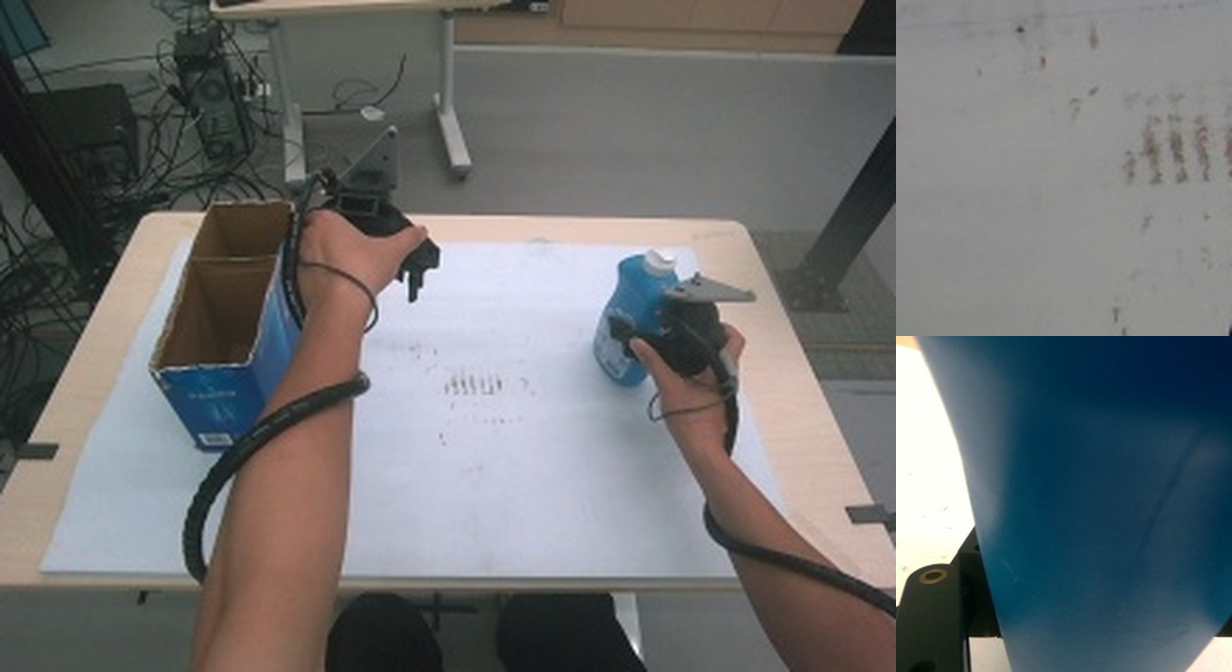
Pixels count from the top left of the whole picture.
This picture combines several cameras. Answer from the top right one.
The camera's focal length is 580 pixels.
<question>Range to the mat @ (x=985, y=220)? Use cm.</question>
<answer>26 cm</answer>
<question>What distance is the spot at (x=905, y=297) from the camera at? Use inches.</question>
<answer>10 in</answer>
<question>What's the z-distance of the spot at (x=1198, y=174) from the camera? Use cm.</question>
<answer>28 cm</answer>
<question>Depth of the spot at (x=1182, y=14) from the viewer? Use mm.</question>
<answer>276 mm</answer>
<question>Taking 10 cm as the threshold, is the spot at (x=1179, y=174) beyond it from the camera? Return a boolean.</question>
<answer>true</answer>
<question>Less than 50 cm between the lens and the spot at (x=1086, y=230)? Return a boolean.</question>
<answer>true</answer>
